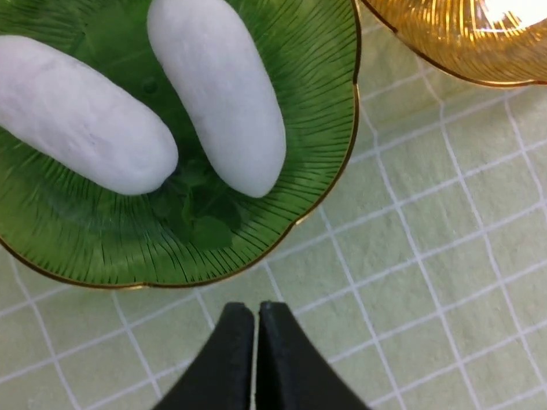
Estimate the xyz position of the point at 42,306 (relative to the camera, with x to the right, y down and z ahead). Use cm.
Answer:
(-14.3, 6.3, 31.7)

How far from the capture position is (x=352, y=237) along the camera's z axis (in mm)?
348

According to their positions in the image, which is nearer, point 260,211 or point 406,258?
point 260,211

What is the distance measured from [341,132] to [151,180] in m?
0.11

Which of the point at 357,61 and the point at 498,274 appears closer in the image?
the point at 357,61

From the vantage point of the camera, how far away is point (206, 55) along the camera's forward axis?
0.907ft

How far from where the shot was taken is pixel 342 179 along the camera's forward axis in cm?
34.6

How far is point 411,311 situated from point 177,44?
0.23 metres

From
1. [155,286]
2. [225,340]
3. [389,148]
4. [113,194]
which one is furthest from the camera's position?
[389,148]

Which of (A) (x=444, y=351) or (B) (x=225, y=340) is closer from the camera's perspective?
(B) (x=225, y=340)

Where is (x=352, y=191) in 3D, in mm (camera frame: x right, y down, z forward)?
(52, -9, 347)

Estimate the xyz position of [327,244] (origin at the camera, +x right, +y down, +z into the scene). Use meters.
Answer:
(0.035, 0.026, 0.346)

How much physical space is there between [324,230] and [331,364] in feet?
0.29

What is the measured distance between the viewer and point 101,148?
0.890 ft

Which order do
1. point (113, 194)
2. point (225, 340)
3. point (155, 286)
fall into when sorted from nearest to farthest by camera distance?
point (225, 340) < point (155, 286) < point (113, 194)

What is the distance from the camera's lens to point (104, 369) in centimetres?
32.3

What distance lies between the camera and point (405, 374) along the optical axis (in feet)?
1.17

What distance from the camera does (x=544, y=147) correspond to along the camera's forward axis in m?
0.37

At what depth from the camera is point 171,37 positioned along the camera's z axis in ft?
0.91

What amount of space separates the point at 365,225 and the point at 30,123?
21.2 cm

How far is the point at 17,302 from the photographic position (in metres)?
0.31

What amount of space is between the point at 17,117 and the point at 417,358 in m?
0.29

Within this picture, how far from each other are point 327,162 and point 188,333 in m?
0.14
